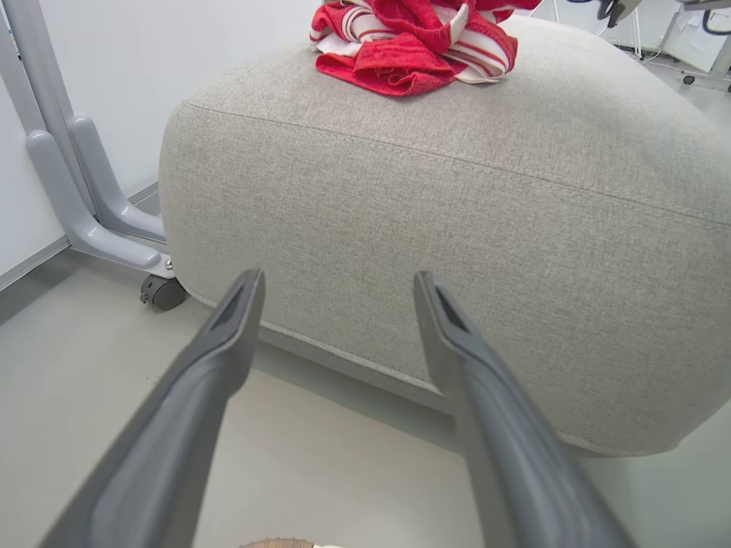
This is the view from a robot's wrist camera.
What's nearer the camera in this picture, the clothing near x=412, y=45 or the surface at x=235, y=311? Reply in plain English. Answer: The surface at x=235, y=311 is nearer the lens.
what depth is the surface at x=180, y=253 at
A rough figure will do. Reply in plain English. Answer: 39 cm or so.
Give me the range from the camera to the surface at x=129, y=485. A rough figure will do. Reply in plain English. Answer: Looks like 5 cm.
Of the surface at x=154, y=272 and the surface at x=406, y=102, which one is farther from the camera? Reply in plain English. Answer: It would be the surface at x=154, y=272.
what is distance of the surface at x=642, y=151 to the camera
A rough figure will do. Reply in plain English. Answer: It's 28 cm away.
